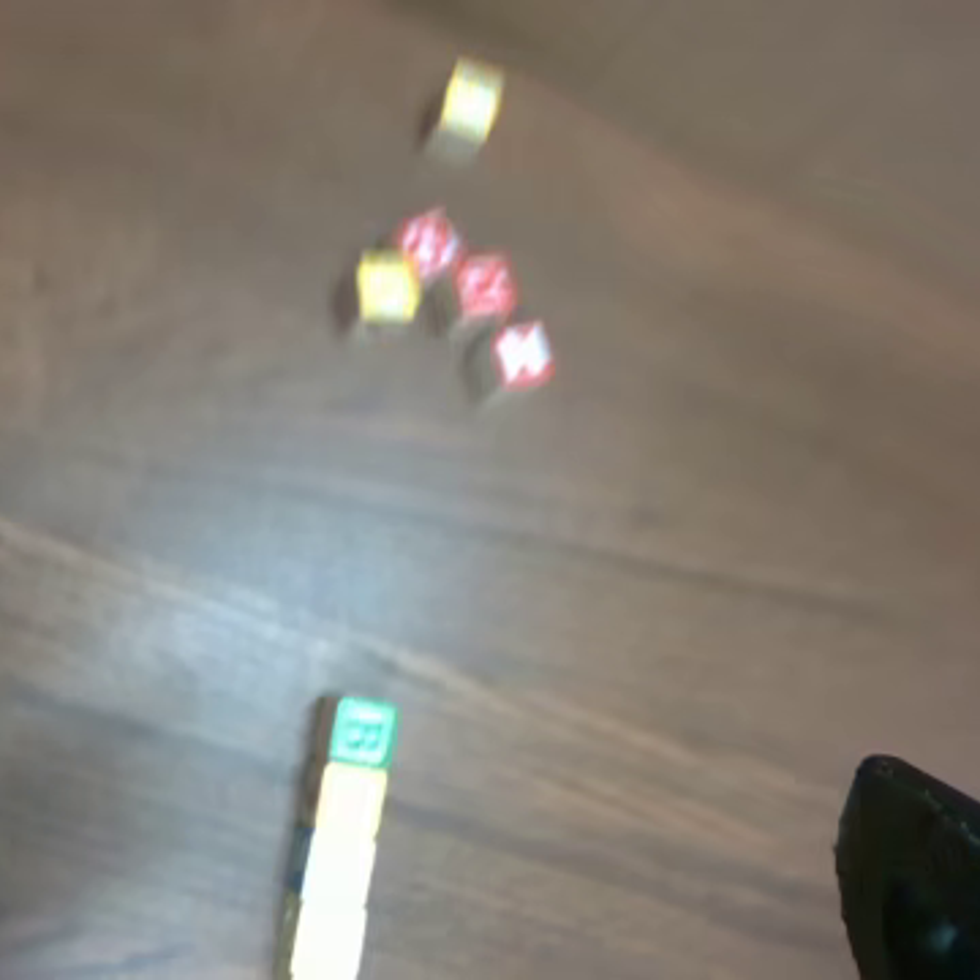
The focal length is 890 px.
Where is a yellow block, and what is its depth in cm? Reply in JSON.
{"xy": [387, 281], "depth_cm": 46.2}
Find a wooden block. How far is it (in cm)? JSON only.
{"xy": [513, 349], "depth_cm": 47.7}
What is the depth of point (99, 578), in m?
0.422
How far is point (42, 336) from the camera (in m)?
0.437
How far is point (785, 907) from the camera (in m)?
0.496
